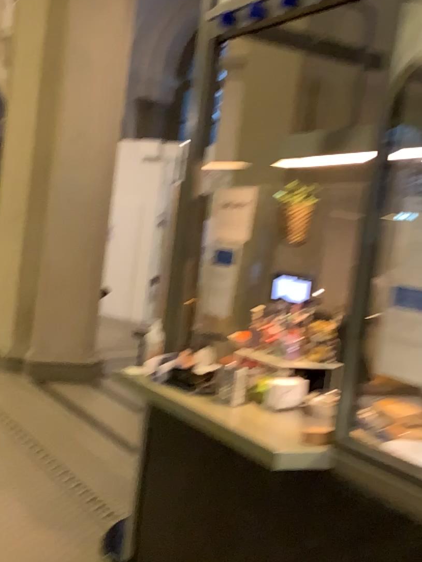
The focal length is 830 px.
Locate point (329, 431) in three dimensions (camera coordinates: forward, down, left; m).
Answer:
(2.69, 0.49, -0.38)

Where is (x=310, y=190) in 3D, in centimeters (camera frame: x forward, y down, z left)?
(432, -47, -51)

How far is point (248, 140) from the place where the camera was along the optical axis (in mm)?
4543

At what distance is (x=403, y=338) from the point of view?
240 cm

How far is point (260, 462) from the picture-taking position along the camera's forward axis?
2508 mm

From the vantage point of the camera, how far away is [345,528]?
2.39 m

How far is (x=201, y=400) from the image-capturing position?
3.00 meters

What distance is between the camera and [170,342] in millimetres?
3671

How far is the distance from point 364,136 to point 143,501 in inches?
75.3

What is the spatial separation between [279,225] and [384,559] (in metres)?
2.39

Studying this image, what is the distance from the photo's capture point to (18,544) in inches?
155

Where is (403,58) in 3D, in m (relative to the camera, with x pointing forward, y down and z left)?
(2.49, -0.66, -0.57)

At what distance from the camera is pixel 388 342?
2416mm

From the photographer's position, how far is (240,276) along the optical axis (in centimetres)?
445
